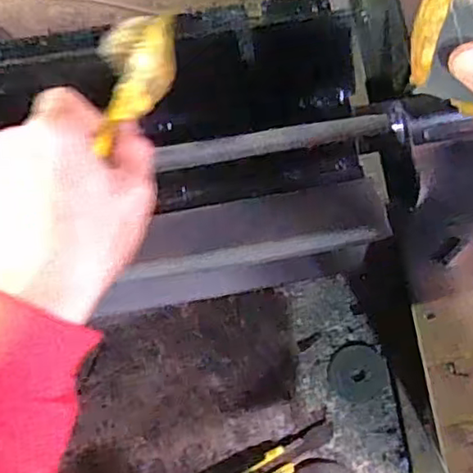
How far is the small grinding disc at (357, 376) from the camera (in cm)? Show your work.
Opposite edges: (326, 373), (387, 373)
True size: about 6.3 cm
Size in the image = 387 - 326 = 61 px
Focal length: about 620 px
Distance from the camera = focal length * true size / size in the image = 620 * 6.3 / 61 = 64.0 cm
